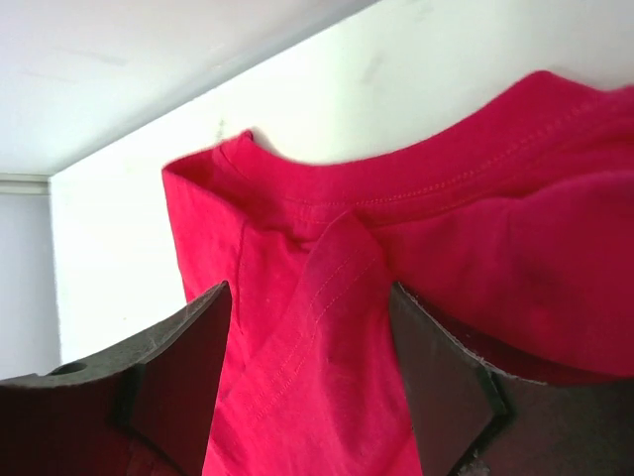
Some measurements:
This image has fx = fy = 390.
Is the red cloth at (500, 217) within a radius of 20 cm around the gripper fingertips? Write 1 for yes and 0 for no.

1

